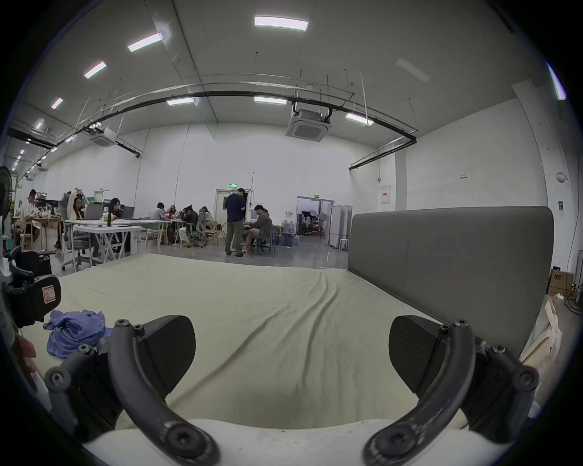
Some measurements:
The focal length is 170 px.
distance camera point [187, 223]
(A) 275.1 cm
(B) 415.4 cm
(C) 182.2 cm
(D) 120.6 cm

B

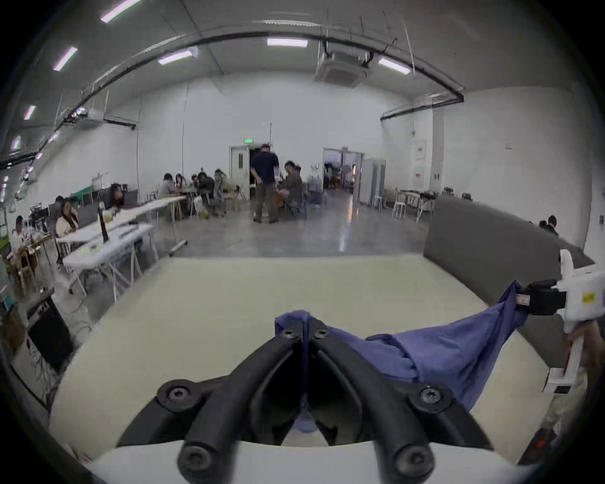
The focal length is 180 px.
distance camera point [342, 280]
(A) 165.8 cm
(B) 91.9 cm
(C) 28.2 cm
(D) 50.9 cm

B

